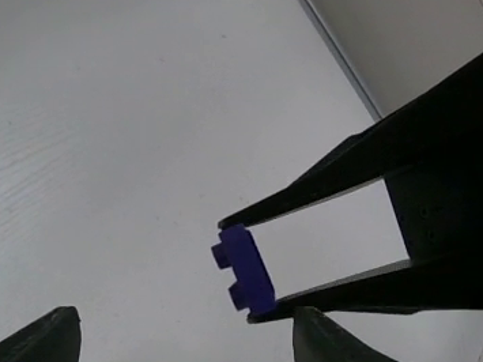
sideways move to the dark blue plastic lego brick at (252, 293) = Right 23 mm
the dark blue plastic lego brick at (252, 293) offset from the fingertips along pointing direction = 25 mm
